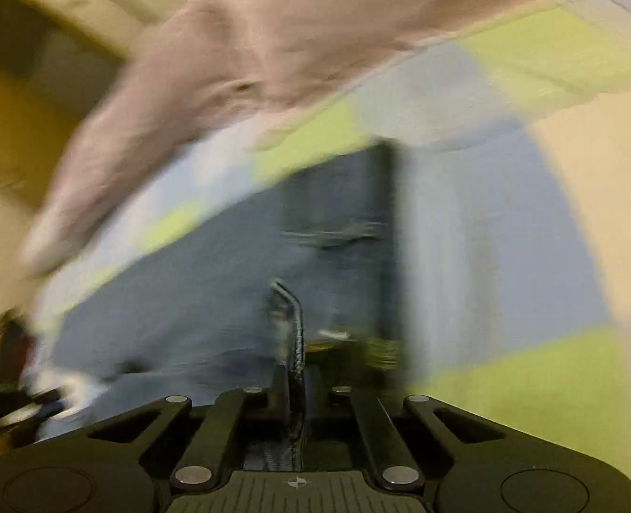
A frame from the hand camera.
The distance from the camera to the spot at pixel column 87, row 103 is two hundred thirty-six centimetres.
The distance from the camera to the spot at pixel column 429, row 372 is eighteen centimetres.
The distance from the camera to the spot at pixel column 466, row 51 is twenty-eight centimetres.
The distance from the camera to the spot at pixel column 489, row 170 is twenty-one centimetres.
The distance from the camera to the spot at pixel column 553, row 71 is twenty-one centimetres.
